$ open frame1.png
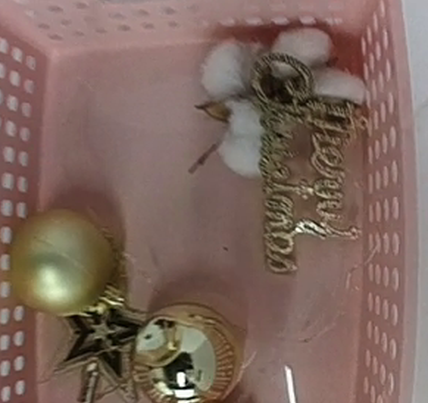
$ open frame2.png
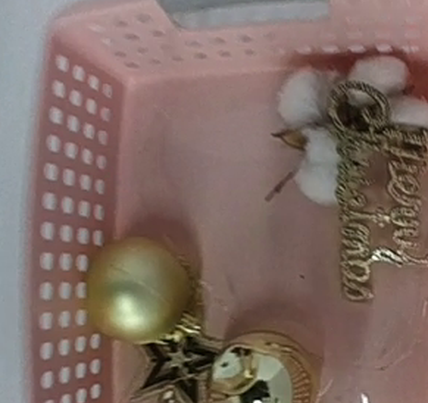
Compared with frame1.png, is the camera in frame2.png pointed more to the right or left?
left
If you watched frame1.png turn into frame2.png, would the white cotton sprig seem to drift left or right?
right
